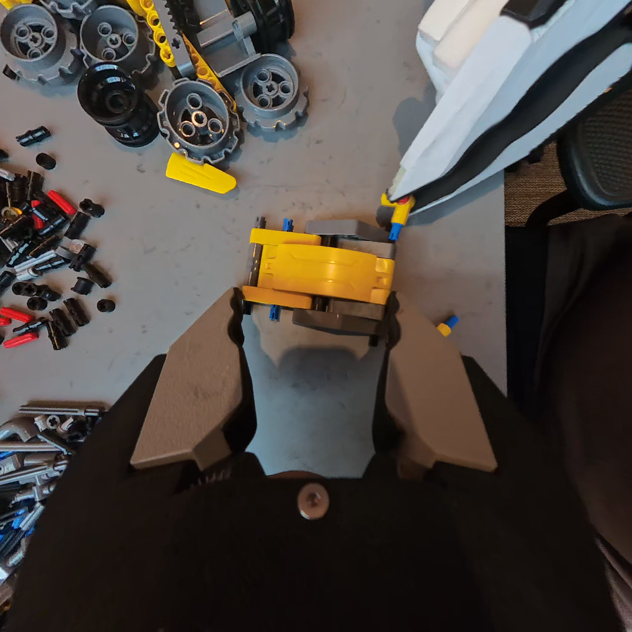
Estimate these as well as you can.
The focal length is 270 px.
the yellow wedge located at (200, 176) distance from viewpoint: 5.7 inches
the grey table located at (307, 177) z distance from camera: 6.0 inches
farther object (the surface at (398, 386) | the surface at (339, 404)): The surface at (339, 404)
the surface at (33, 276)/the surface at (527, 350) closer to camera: The surface at (33, 276)
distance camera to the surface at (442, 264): 6.0 inches
